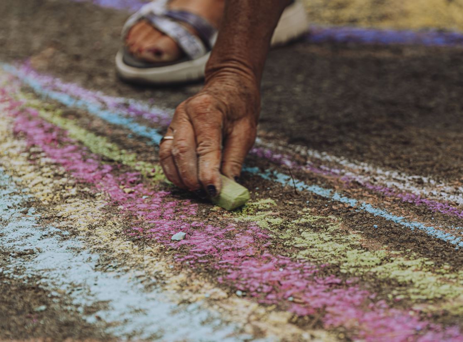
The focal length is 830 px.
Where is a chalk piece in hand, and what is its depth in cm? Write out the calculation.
Location: (231, 194)
Edges: (212, 198), (249, 194)
Size in pixels = √((249 - 212)² + (198 - 194)²) = 37 px
Actual size ≈ 3.1 cm
Depth = focal length · actual size / size in pixels = 830 · 3.1 / 37 = 69.5 cm
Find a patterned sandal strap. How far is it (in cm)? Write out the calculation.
Location: (178, 35)
Edges: (148, 14), (204, 54)
Size in pixels = √((204 - 148)² + (54 - 14)²) = 69 px
Actual size ≈ 8.3 cm
Depth = focal length · actual size / size in pixels = 830 · 8.3 / 69 = 99.8 cm
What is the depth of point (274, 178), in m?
0.753
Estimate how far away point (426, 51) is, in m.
1.092
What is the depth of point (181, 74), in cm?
98.1
